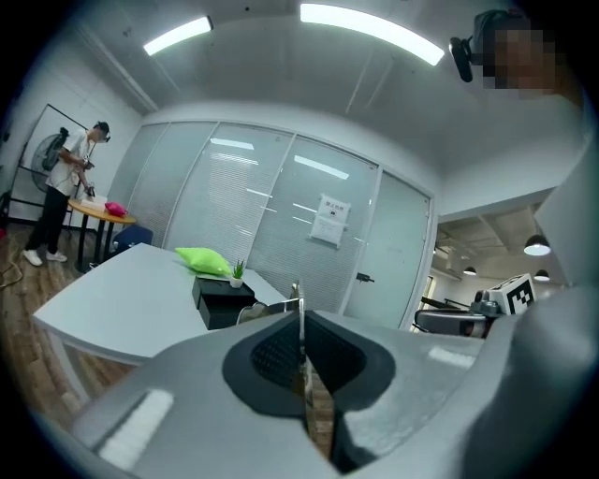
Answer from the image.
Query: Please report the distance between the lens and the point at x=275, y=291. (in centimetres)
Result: 93.7 cm.
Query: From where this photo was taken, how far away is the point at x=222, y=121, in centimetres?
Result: 140.0 cm.
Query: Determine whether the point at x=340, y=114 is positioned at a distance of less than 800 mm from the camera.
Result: No.
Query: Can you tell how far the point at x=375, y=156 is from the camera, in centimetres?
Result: 146.5 cm.
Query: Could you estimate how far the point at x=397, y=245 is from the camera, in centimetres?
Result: 143.5 cm.
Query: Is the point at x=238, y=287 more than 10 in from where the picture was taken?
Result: Yes.
